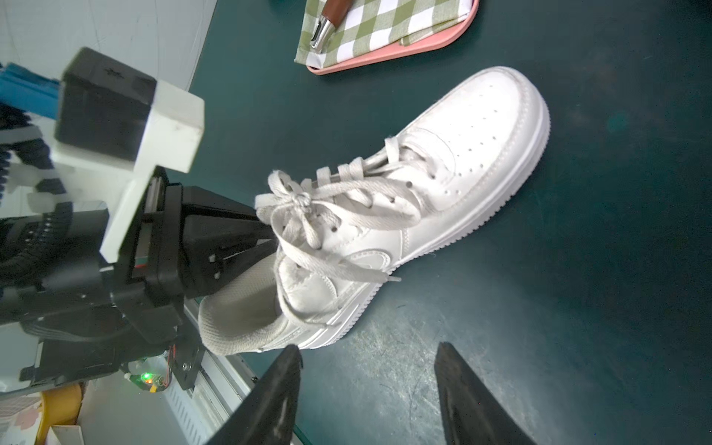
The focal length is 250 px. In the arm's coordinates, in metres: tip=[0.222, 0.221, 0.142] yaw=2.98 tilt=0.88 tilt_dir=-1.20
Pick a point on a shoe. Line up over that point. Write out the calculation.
Shoe: at (423, 200)
Going straight down, the gripper lands at: (445, 324)
Gap right in the picture ≈ 0.008 m (as if seen from straight overhead; perspective puts the point's pixel left of the landing spot)
Gap up in the picture ≈ 0.078 m
Picture right, in the arm's axes = (cos(yaw), sin(yaw)) = (cos(2.98), sin(2.98)) = (-0.987, 0.161)
Picture up, in the arm's axes = (-sin(yaw), cos(yaw)) = (-0.161, -0.987)
Move = gap right × picture right + gap up × picture up = 0.008 × (-0.987, 0.161) + 0.078 × (-0.161, -0.987) = (-0.020, -0.076) m
Target = tip + move = (0.222, 0.221) + (-0.020, -0.076) = (0.202, 0.145) m
Length of the move = √((-0.020)² + (-0.076)²) = 0.079 m
Lined up before moving (within 0.02 m)? 0.079 ≥ 0.02, so no
